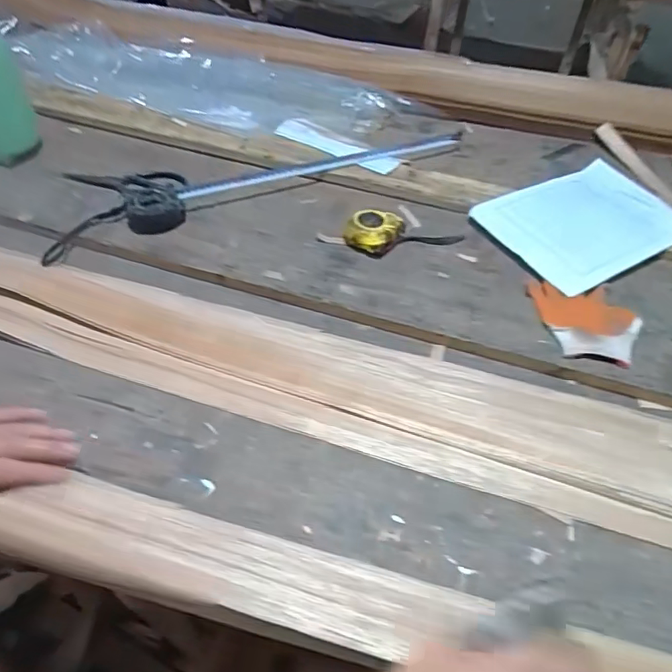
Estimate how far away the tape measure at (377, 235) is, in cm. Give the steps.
Opposite edges: (342, 232), (404, 232)
Actual span ≈ 8.8 cm
Span in the image = 404 - 342 = 62 px
Focal length ≈ 540 px
Depth = focal length · actual span / span in the image = 540 · 8.8 / 62 = 76.6 cm
